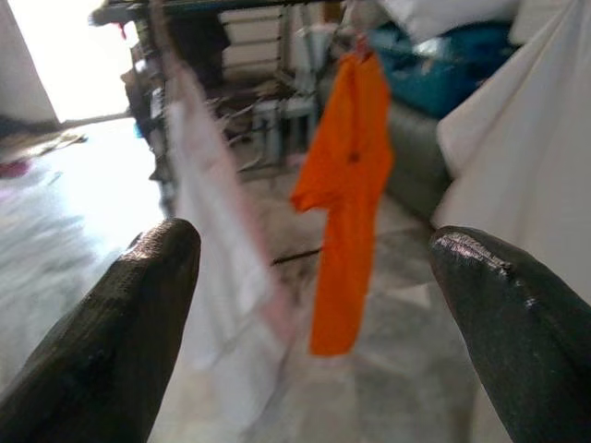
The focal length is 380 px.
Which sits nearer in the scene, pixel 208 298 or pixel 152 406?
pixel 152 406

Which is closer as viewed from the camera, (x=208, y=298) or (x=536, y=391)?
(x=536, y=391)

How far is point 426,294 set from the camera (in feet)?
3.804

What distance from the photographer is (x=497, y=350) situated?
7.5cm

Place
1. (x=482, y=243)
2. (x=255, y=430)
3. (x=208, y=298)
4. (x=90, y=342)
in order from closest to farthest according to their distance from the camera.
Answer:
(x=90, y=342) → (x=482, y=243) → (x=208, y=298) → (x=255, y=430)

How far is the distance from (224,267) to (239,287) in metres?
0.055

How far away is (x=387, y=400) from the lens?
2.946ft

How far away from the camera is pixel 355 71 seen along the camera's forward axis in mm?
636

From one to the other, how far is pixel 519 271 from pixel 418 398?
3.141 feet

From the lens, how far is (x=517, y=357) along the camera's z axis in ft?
0.227

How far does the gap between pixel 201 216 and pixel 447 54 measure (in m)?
0.942

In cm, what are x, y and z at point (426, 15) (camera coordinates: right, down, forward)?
(35.8, -57.8, 105.6)

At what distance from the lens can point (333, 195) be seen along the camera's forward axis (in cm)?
67.1

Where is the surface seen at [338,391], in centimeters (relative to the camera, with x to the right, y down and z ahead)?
(9.6, 42.4, 92.0)

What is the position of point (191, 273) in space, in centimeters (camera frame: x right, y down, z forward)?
(-2.7, 1.3, 9.3)

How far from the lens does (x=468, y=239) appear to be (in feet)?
0.289

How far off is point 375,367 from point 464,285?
962 mm

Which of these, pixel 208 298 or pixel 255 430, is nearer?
pixel 208 298

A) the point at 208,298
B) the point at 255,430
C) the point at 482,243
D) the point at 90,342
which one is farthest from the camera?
the point at 255,430

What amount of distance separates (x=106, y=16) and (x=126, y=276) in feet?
1.996

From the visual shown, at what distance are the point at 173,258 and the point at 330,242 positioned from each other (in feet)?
2.162

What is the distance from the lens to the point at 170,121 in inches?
22.17

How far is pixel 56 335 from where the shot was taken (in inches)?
2.31
